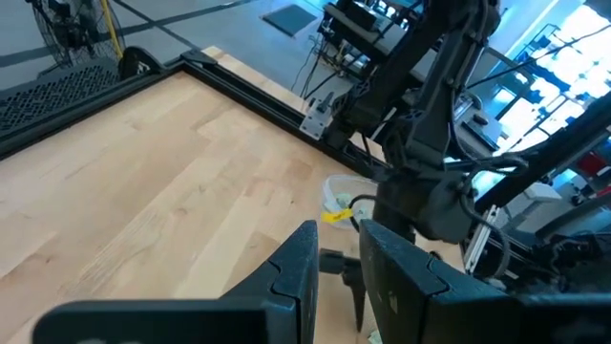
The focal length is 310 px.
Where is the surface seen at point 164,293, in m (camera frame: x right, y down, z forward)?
(-0.159, 0.132, 0.341)

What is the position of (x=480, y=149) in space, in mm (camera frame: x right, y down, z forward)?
(556, -83, 990)

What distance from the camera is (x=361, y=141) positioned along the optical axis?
798mm

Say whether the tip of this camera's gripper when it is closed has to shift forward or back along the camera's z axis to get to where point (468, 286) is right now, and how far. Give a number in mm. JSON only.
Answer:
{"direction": "back", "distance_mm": 49}

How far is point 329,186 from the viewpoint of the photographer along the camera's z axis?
60.5 cm

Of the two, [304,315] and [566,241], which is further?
[566,241]

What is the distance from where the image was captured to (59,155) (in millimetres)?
396

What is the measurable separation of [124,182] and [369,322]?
39.3cm

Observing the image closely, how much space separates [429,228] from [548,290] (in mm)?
643

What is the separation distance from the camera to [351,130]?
678 mm

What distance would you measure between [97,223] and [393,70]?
507 millimetres

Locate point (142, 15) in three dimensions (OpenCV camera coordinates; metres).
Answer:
(-1.351, -1.304, 2.502)

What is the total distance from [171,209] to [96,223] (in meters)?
0.086

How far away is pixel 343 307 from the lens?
438 millimetres

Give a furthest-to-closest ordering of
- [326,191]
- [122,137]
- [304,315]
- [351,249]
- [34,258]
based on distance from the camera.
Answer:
[326,191] > [351,249] > [122,137] > [34,258] > [304,315]

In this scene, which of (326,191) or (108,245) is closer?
(108,245)

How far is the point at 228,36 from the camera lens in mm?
2974

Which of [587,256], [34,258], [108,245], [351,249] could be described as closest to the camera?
[34,258]

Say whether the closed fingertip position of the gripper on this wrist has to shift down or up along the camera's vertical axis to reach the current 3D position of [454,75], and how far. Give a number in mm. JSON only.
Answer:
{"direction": "up", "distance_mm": 147}

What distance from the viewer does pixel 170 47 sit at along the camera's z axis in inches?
93.71

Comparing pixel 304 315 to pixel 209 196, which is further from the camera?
pixel 209 196

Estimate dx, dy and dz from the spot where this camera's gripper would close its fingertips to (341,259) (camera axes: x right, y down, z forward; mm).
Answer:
(33, 89, 287)

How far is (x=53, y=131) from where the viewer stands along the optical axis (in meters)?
0.411

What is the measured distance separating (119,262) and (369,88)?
48.8 centimetres

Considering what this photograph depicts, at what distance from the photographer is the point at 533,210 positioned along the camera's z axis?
1570mm

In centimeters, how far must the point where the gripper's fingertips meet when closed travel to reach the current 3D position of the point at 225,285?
31.6

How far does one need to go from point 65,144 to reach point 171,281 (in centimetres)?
24.0
